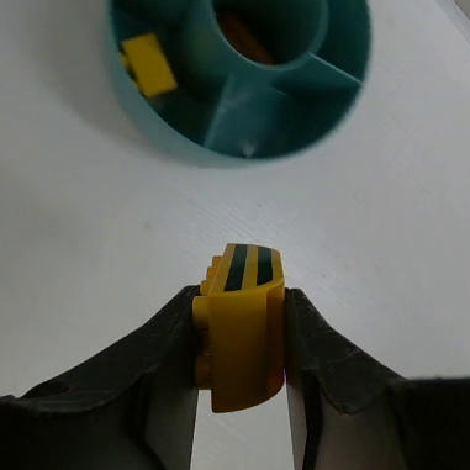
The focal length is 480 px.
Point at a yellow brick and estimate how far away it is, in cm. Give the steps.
Position in the image: (148, 62)
Opposite edges: (136, 37), (160, 92)
Apparent size = sqrt((160 - 136)^2 + (92 - 37)^2) = 60 px
True size: about 3.3 cm
Distance = focal length * true size / apparent size = 480 * 3.3 / 60 = 26.4 cm
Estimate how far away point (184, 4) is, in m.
0.261
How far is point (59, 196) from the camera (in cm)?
31.5
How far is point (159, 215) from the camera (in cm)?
33.9
